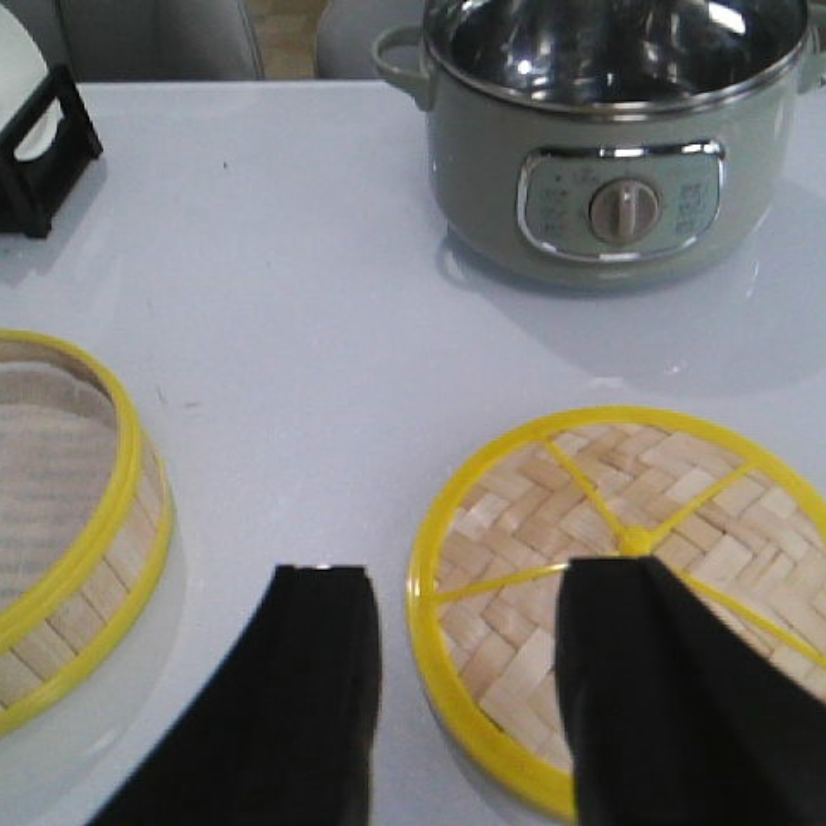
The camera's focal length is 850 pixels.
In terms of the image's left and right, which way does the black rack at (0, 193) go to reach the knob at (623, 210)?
right
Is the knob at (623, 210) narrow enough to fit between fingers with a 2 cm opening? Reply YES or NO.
NO
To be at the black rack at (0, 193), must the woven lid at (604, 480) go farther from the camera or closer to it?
farther
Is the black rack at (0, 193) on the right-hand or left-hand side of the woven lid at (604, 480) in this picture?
left
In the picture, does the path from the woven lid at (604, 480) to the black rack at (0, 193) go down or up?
up
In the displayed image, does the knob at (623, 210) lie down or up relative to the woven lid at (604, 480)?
up
